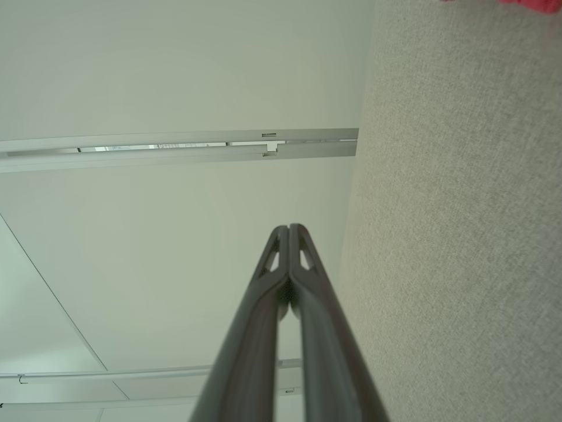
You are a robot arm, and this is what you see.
The image puts pixel [488, 97] at a depth of 15.9 centimeters.
Comparing pixel [0, 90] and pixel [391, 198], the smaller distance from the camera belongs to pixel [391, 198].
Pixel [463, 126] is at a depth of 18.0 centimeters.
A straight line from pixel [488, 97] to pixel [533, 126] would be 3.5 centimeters long.
In terms of distance to the camera, between pixel [549, 275] and pixel [30, 156] the larger belongs to pixel [30, 156].
